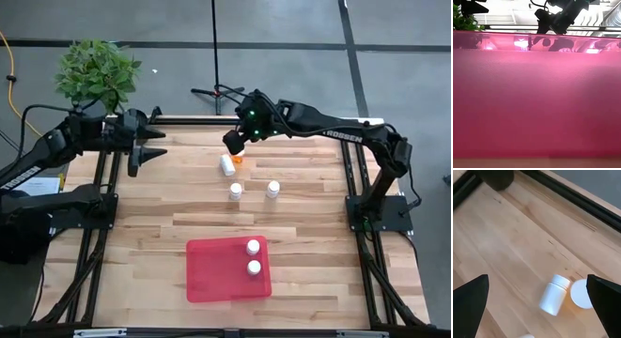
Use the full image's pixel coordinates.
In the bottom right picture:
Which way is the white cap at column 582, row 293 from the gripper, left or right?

right

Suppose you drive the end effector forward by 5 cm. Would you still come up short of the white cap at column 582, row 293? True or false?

true

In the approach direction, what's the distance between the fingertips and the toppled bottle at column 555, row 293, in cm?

13.6 cm

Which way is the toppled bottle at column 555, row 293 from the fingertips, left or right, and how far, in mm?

42 mm right

